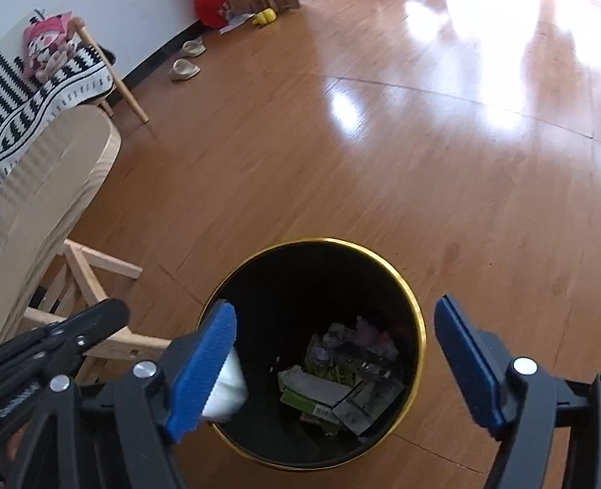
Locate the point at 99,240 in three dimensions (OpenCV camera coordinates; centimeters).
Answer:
(-69.7, -0.1, 96.3)

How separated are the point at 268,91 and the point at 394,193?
670 mm

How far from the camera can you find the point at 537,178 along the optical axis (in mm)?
558

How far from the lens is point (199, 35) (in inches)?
75.05

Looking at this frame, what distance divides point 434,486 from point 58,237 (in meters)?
0.58

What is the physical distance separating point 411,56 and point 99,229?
1.25 meters

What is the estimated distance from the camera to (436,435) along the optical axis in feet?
1.35

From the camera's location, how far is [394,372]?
0.43 meters

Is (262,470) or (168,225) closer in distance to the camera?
(262,470)

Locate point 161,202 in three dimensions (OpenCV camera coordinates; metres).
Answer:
(-0.433, -0.122, 0.930)

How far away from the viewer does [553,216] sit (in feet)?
1.66

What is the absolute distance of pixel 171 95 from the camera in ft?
4.52

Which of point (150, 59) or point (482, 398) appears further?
point (150, 59)

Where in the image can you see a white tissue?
[230,390]

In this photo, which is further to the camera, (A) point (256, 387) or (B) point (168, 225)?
(B) point (168, 225)

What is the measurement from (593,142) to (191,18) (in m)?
2.42

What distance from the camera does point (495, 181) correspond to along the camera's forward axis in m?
0.59

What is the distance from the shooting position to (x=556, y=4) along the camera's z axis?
0.90 meters
